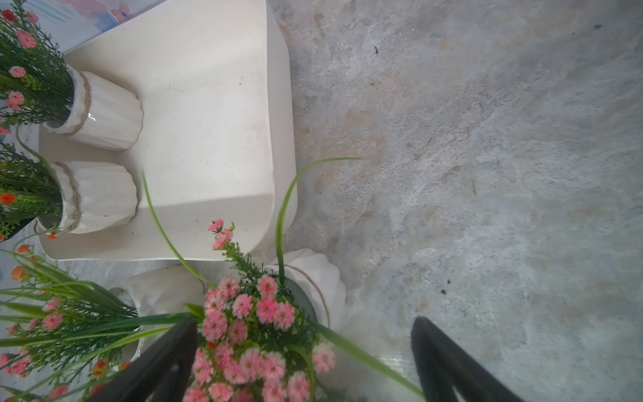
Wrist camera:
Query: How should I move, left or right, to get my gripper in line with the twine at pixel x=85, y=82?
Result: left
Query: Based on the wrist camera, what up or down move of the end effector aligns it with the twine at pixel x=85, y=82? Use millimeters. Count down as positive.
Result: -86
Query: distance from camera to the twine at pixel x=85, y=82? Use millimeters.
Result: 283
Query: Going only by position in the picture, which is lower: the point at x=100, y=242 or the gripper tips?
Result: the gripper tips
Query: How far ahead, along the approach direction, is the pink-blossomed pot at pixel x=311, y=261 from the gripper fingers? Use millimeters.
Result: 100
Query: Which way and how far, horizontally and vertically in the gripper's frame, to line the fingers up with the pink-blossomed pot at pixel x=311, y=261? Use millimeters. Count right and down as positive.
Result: (+2, +51)
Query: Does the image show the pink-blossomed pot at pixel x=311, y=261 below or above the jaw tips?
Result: above
